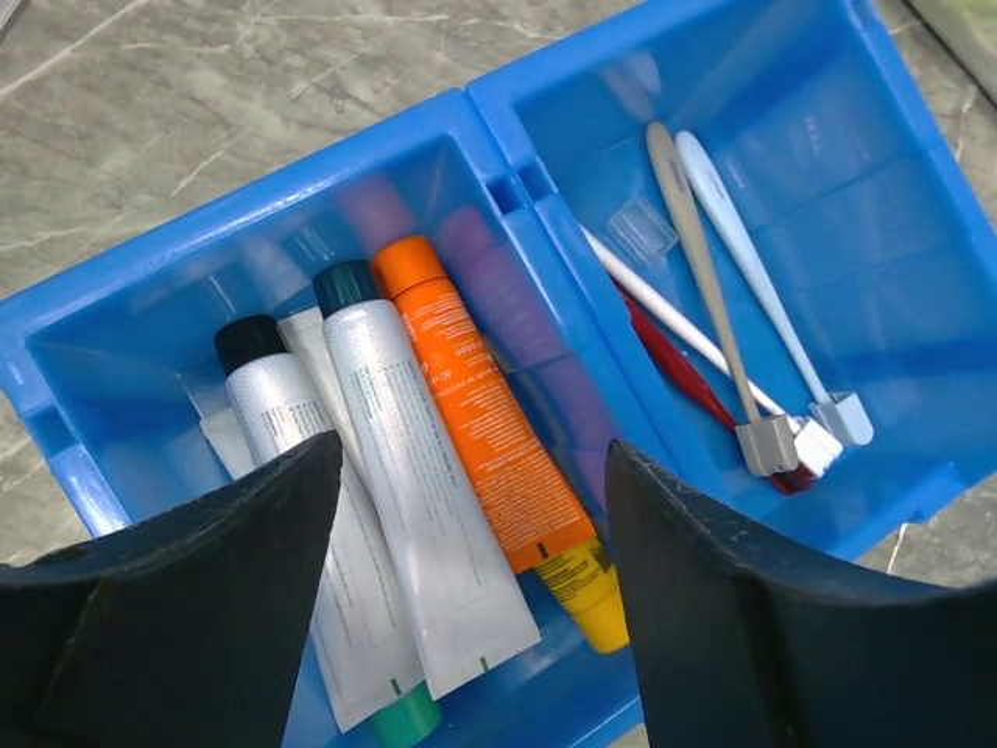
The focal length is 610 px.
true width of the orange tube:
32 mm.
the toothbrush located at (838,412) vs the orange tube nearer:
The orange tube.
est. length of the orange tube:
201 mm.
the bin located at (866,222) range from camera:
253 mm.
